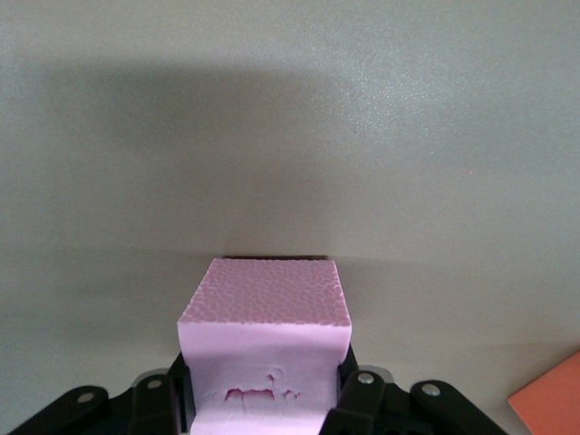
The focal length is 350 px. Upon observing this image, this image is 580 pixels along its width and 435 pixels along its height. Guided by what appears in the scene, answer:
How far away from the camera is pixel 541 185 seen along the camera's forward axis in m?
0.173

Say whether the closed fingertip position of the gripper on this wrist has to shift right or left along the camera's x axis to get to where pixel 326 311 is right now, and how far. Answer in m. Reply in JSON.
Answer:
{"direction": "right", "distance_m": 0.023}

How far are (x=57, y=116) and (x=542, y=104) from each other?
0.722 ft

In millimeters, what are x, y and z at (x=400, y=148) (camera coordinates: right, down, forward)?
(51, -33, 165)

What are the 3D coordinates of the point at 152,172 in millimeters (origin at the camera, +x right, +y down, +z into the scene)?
(-65, -22, 163)

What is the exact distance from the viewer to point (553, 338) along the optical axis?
20.2 cm

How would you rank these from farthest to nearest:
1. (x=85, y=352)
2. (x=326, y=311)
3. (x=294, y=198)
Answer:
(x=85, y=352)
(x=294, y=198)
(x=326, y=311)

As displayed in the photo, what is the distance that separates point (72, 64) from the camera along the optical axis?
14.7 cm

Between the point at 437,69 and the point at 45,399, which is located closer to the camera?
the point at 437,69

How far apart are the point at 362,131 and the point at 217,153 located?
0.067 m

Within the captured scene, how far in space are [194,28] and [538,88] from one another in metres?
0.155

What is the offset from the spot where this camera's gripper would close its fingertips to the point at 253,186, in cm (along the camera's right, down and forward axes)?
(-0.8, -7.5, 0.3)

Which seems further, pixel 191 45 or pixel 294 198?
pixel 294 198

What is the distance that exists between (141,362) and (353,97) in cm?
18.0

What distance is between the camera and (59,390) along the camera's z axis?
0.200 m

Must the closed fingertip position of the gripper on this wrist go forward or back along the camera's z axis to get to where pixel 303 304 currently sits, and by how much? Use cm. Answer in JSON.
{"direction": "back", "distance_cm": 3.1}

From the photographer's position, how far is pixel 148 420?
0.294 feet

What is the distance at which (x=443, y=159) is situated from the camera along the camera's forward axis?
0.549ft

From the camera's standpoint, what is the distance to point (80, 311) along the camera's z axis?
0.185 metres

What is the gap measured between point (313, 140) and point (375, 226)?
0.053 meters

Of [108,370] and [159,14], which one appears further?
[108,370]

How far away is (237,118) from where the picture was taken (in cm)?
15.7

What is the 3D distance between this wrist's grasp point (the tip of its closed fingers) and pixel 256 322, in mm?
50

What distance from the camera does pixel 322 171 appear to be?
16.7cm

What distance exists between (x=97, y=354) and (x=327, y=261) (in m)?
0.139

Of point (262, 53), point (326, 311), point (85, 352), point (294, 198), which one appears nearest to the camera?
point (326, 311)

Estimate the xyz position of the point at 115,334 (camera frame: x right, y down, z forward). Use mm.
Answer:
(-97, 63, 190)
